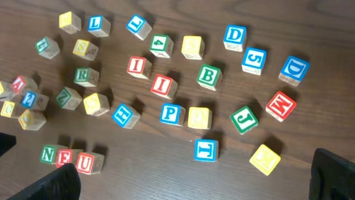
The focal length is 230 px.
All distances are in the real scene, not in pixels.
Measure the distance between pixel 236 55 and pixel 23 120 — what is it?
417 mm

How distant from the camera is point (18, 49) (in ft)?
1.790

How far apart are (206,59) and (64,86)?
297 mm

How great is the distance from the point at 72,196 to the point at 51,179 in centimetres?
1.6

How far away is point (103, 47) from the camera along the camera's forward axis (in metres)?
0.467

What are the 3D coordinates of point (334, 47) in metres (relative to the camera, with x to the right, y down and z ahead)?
(0.236, -0.079, 0.330)

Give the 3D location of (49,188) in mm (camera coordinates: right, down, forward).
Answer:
(-43, 30, 80)

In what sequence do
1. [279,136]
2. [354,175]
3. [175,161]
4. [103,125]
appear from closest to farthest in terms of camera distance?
[354,175] → [279,136] → [175,161] → [103,125]

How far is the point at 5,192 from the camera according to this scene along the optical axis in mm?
473

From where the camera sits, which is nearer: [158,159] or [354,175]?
[354,175]

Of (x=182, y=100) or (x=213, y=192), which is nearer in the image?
(x=213, y=192)

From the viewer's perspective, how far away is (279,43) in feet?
1.172

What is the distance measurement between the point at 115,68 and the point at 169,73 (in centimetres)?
11.3

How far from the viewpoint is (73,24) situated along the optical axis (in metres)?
0.475

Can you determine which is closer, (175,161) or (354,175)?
(354,175)

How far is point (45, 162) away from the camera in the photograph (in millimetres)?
419

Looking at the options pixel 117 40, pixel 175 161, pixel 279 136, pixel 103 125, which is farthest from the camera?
pixel 117 40

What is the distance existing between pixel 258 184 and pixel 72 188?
29.6 centimetres

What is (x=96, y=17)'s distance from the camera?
1.473ft

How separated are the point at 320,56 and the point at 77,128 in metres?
0.439

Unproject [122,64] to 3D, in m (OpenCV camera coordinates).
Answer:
(-0.105, -0.069, 0.444)

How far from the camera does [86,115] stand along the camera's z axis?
447 millimetres

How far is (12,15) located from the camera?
0.579 meters
